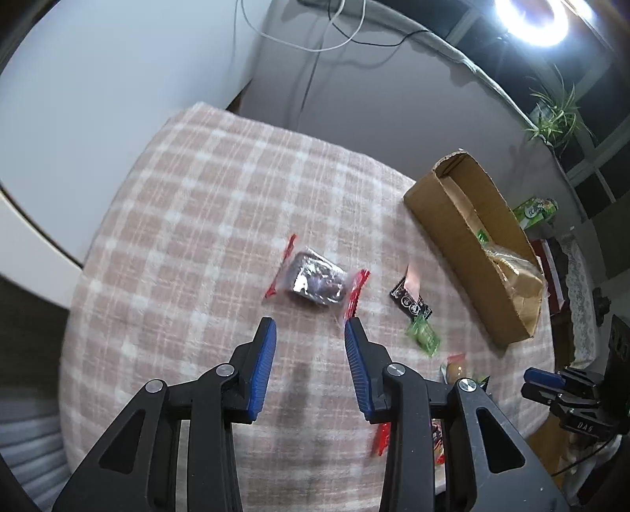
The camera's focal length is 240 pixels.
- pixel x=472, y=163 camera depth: 30.5 cm.
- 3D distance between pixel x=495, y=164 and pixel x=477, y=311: 67.5 cm.
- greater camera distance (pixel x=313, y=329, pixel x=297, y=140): Pixel x=297, y=140.
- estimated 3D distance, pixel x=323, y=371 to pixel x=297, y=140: 24.8 cm.
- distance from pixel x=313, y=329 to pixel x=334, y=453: 11.0 cm.
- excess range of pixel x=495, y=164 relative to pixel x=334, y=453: 45.5 cm.
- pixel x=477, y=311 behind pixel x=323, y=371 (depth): 8.7 cm.
